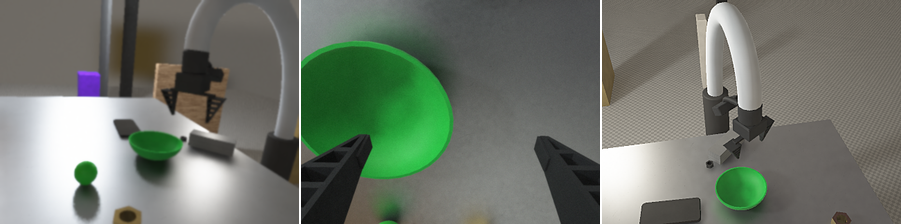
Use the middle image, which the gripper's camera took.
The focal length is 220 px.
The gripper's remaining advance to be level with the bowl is 9.2cm.
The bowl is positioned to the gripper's left.
